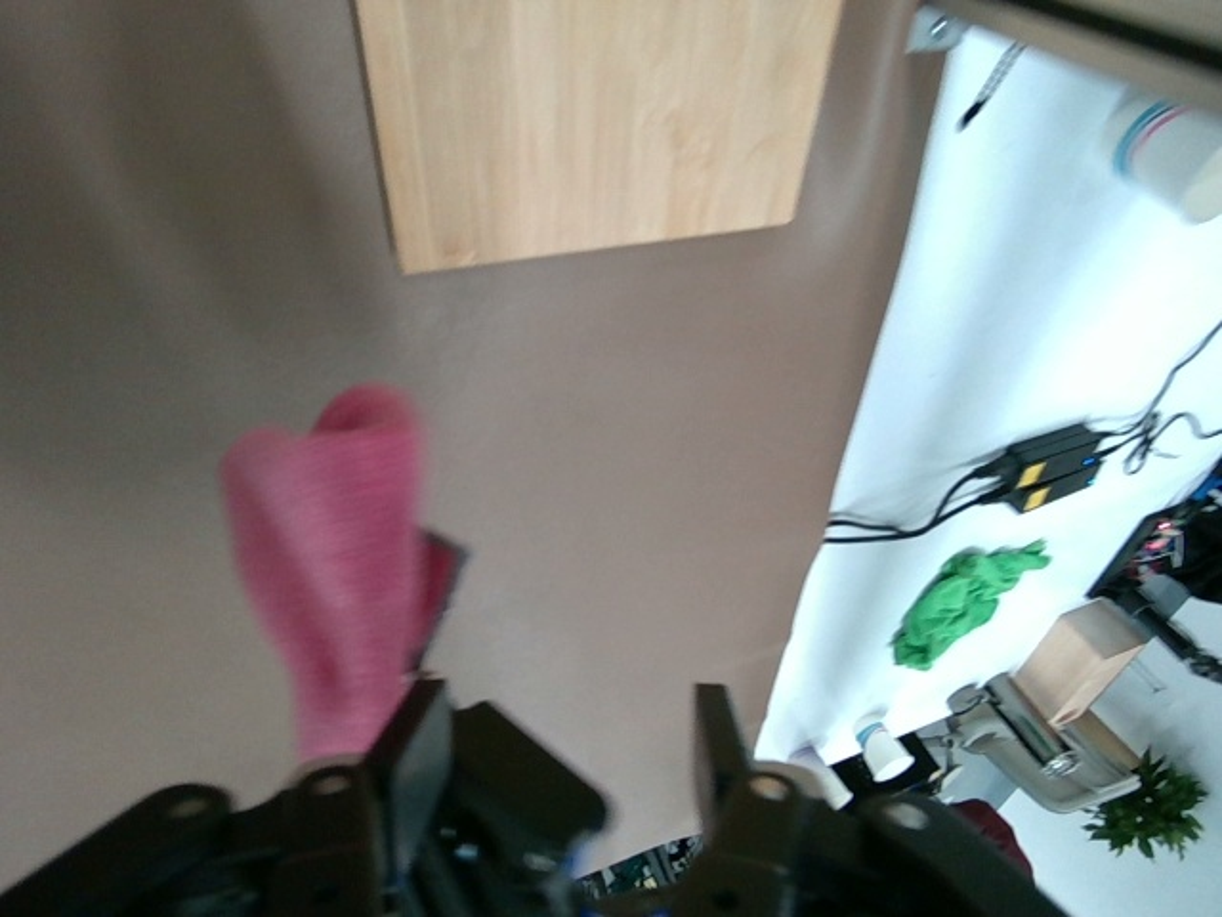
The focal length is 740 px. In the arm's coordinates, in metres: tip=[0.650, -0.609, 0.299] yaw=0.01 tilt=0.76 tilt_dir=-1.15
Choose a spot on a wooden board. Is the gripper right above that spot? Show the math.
Wooden board: at (545, 125)
Going straight down, the gripper lands at: (373, 199)
Offset right in the image ≈ 0.090 m
Offset up in the image ≈ 0.024 m
Image right, in the arm's axes = (cos(yaw), sin(yaw)) = (cos(0.01), sin(0.01)) = (1.000, 0.010)
Image up, in the arm's axes = (-sin(yaw), cos(yaw)) = (-0.010, 1.000)
Move = offset right * image right + offset up * image up = 0.090 * (1.000, 0.010) + 0.024 * (-0.010, 1.000) = (0.090, 0.025) m
Goal = tip + move = (0.650, -0.609) + (0.090, 0.025) = (0.740, -0.584) m
Length of the move = sqrt(0.090^2 + 0.025^2) = 0.093 m
Lined up (within 0.02 m)? 0.093 >= 0.02, so no
